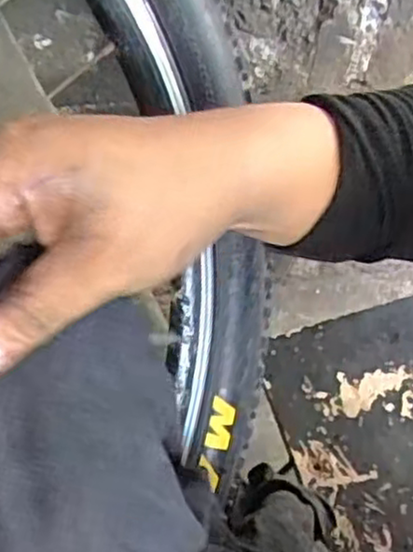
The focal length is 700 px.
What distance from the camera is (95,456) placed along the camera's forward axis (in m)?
0.24

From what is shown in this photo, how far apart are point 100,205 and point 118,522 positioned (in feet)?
0.36

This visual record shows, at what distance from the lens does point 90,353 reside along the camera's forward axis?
24.4cm

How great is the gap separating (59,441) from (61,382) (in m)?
0.02

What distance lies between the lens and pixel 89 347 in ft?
0.80

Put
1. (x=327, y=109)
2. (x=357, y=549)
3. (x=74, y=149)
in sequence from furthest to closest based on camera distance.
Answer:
(x=357, y=549)
(x=327, y=109)
(x=74, y=149)

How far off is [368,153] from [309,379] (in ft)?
2.09

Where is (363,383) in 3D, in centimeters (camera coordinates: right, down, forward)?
(19.8, 13.5, 88.3)

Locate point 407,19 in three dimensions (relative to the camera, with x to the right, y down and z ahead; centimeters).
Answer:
(28.0, -35.6, 94.2)

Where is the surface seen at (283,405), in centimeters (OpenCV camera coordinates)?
(9.5, 15.8, 86.3)

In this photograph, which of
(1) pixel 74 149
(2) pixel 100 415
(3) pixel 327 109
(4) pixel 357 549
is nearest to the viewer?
(1) pixel 74 149

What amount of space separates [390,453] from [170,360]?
1.619ft

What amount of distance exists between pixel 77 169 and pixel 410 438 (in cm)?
73.5

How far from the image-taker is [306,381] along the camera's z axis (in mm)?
881

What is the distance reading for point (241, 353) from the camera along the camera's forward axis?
44.1cm

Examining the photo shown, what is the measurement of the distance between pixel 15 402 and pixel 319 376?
69.0 cm

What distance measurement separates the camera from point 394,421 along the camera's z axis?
85.6 centimetres

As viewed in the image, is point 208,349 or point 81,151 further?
point 208,349

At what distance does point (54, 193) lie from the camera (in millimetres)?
208

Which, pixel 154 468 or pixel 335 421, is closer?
pixel 154 468

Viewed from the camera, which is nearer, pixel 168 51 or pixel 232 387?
pixel 168 51

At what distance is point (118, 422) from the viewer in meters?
0.25

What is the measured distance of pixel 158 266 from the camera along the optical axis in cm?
22.8
